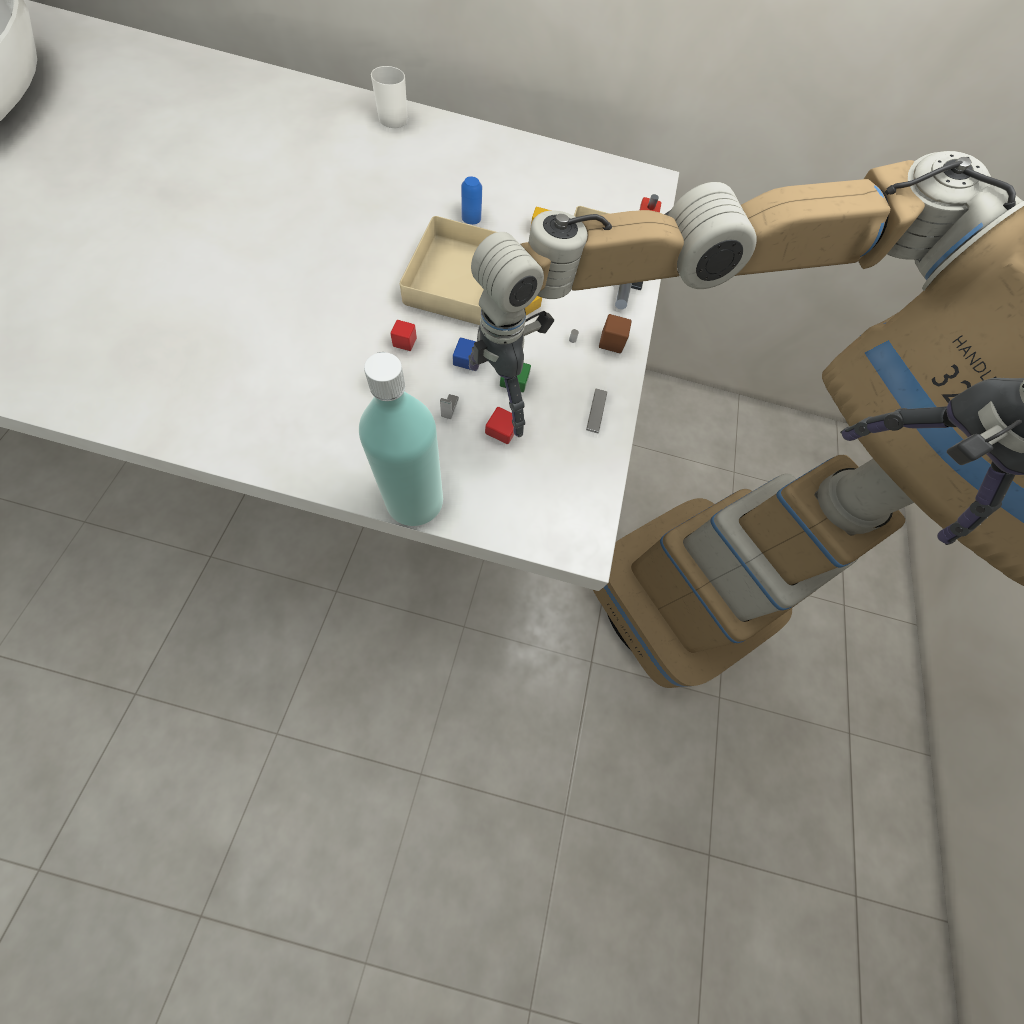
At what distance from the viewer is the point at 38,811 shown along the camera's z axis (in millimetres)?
1274

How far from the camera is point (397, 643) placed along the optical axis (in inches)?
60.40

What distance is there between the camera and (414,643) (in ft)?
5.05

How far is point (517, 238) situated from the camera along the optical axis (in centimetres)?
106.4

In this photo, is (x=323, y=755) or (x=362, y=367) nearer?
(x=362, y=367)

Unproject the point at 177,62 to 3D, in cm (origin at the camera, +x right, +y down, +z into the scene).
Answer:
(-86.6, -116.4, 119.8)

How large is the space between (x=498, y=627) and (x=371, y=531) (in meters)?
0.57

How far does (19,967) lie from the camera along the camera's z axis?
45.36 inches

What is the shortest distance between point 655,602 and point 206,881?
147.6 centimetres

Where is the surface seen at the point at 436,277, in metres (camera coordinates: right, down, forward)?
(-0.161, -0.501, 0.989)

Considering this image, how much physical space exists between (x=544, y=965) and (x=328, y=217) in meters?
1.96

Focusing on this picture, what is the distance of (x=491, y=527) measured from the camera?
30.84 inches

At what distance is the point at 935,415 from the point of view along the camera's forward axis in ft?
1.52

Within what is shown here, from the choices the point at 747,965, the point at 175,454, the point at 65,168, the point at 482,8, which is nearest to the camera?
the point at 175,454

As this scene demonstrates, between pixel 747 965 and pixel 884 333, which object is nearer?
pixel 884 333

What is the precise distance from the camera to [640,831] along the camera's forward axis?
54.82 inches

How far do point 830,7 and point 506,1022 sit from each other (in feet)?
8.32

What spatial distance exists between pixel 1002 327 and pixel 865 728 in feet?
5.02

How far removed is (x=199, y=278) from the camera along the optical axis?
0.93m

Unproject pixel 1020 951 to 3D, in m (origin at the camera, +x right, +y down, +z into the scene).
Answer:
(1.317, 1.138, 1.198)

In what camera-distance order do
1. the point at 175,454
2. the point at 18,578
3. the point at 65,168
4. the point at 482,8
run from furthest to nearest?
the point at 18,578 → the point at 482,8 → the point at 65,168 → the point at 175,454

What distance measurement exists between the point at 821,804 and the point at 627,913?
705 mm

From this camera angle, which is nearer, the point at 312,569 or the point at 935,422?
the point at 935,422
